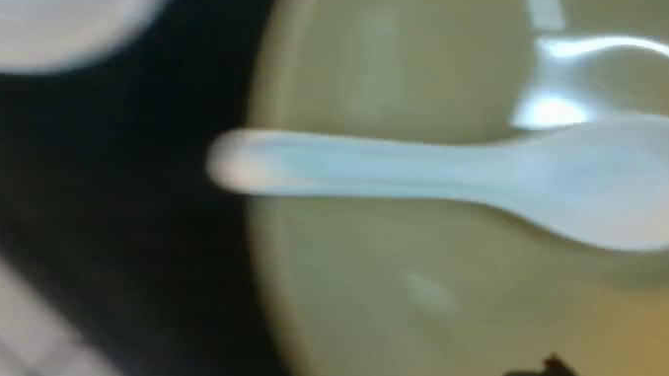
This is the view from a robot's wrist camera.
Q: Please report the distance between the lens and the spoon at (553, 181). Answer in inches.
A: 11 in
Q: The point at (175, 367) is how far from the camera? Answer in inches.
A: 12 in
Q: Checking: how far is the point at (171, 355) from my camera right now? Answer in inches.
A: 12 in
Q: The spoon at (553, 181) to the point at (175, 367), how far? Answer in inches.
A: 5 in
